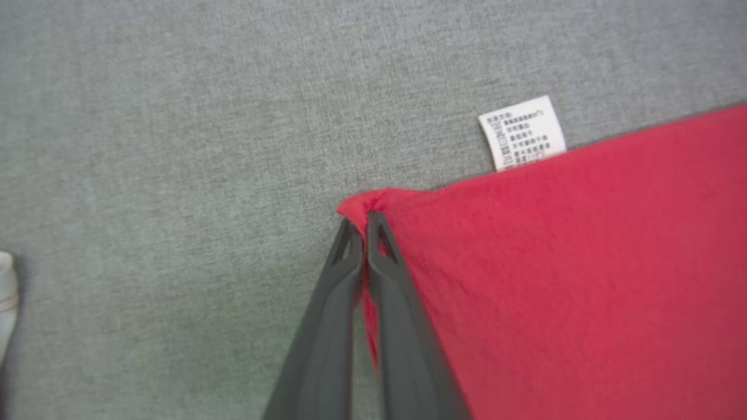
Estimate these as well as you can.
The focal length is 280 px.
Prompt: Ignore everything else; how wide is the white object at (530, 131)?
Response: About 2.6 centimetres.

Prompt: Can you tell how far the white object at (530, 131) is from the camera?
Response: 9.7 centimetres or so.

